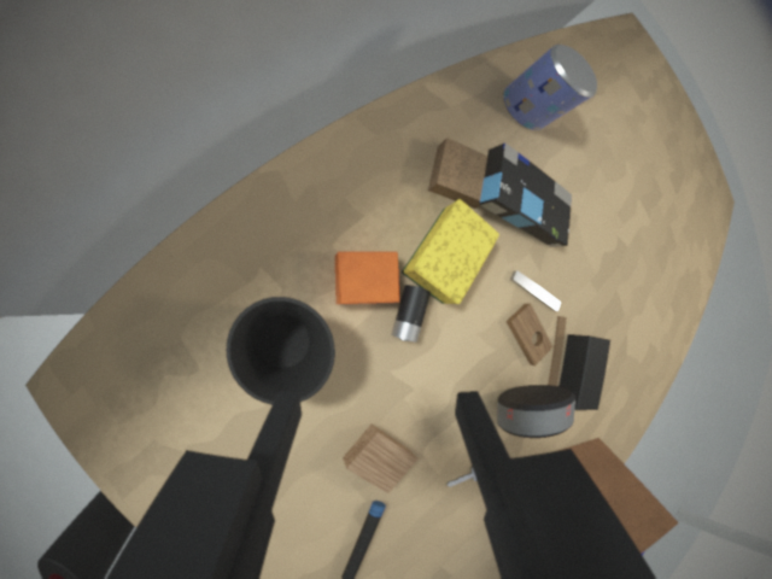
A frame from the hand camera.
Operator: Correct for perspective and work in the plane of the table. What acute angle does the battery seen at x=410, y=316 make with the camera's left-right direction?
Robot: 73°.
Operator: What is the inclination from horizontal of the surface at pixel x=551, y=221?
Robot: 12°.
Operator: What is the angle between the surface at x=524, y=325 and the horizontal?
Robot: 0°.
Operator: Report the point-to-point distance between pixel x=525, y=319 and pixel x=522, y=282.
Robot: 1.6 inches.
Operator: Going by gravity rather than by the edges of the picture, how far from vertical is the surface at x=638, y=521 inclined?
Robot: 24°.
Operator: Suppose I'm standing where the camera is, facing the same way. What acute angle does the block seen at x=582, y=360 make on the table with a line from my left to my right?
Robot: 79°.
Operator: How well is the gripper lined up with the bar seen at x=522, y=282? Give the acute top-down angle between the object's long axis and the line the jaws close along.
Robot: 28°.
